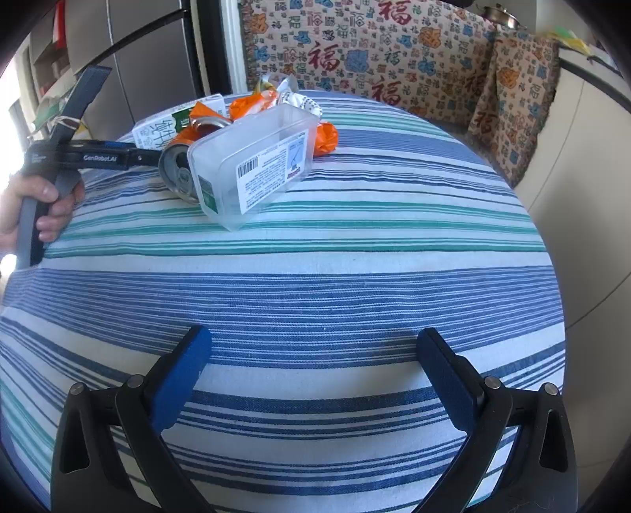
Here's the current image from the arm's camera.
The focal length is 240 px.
- For this image, determine the depth of pixel 224,92.
- Roughly 0.693 m.
- Tell me how far it is between pixel 499,246 and pixel 224,92.
- Roughly 0.944 m.
- What depth does the camera see pixel 460,189 at?
- Roughly 0.182 m.
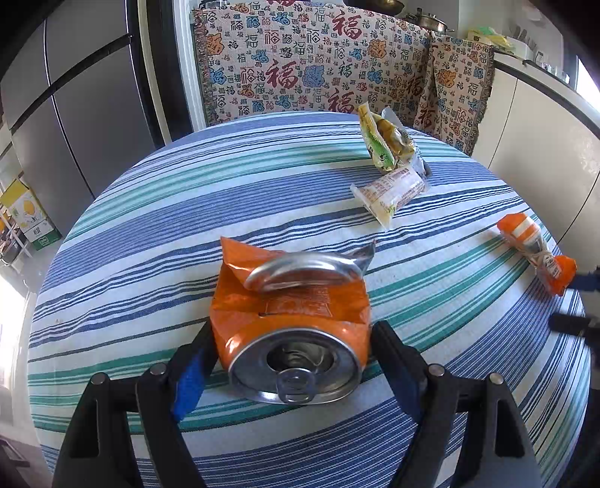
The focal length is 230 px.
- For this image, determine the depth of pixel 149,295.
- Roughly 0.129 m.
- Tell me how far it is between pixel 158,359 and pixel 149,295.
- Roughly 0.045 m.
- What depth does the camera see pixel 274,295 at?
- Roughly 0.104 m.
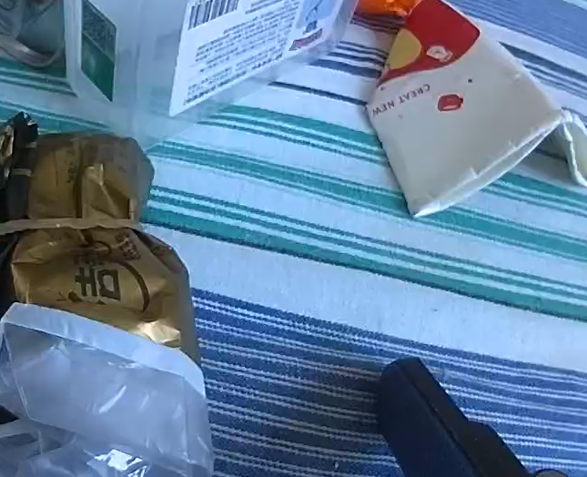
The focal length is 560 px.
- For this image, determine the depth of pixel 132,148.
- Roughly 0.119 m.
- Tell me how far it is between pixel 106,68 and pixel 481,397.
- Roughly 0.113 m.
- What depth does the camera see pixel 504,99 at?
- Roughly 0.142 m.
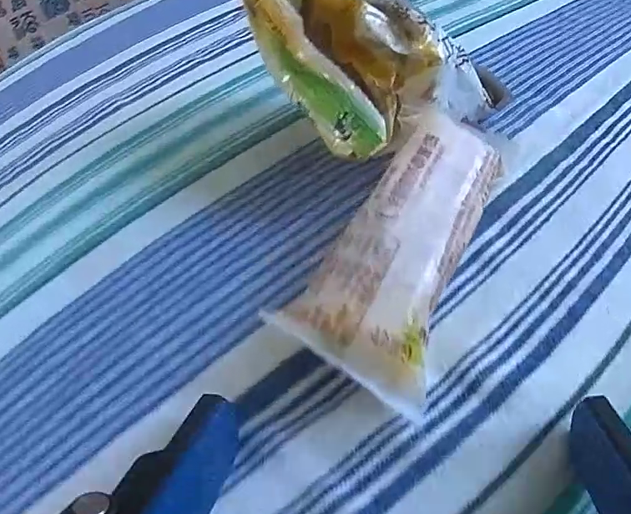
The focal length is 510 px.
- For this image, determine the depth of pixel 273,266.
- Roughly 0.151 m.
- Tell me how far it is between pixel 273,266 and pixel 241,454.
- Roughly 0.056 m.
- What depth does the camera see pixel 237,129 at?
- Roughly 0.195 m.
